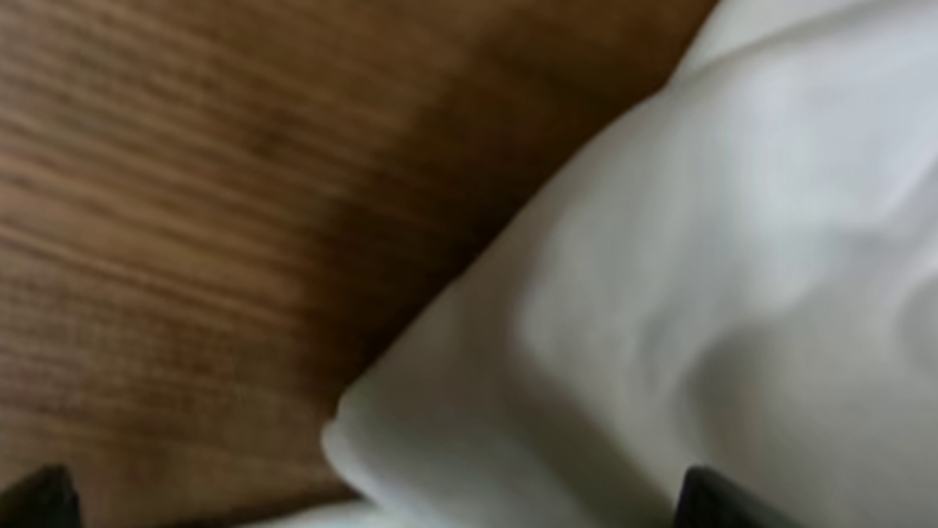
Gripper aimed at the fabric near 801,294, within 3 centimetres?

no

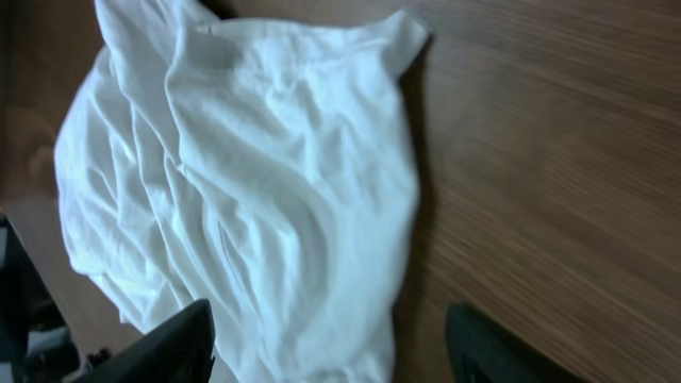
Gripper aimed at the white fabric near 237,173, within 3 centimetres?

no

